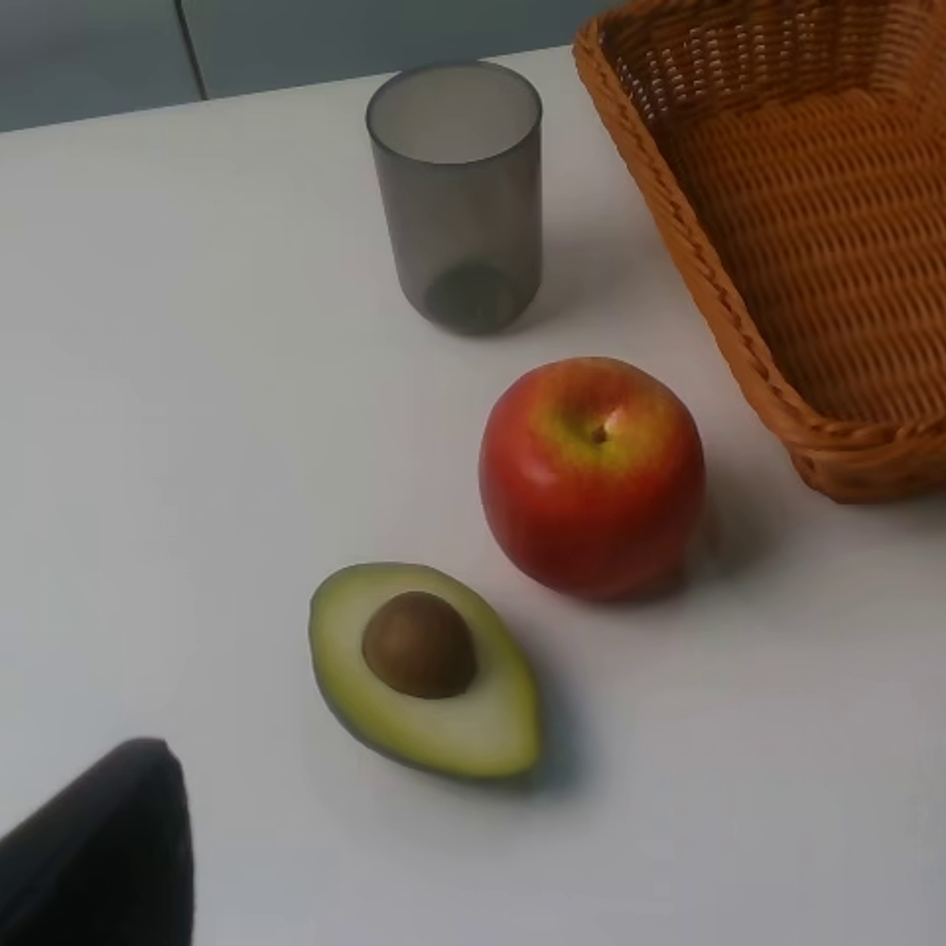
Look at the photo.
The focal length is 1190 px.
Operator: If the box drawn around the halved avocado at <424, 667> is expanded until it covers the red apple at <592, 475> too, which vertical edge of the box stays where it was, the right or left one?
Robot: left
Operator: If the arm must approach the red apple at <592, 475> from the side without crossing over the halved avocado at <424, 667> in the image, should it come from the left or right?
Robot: right
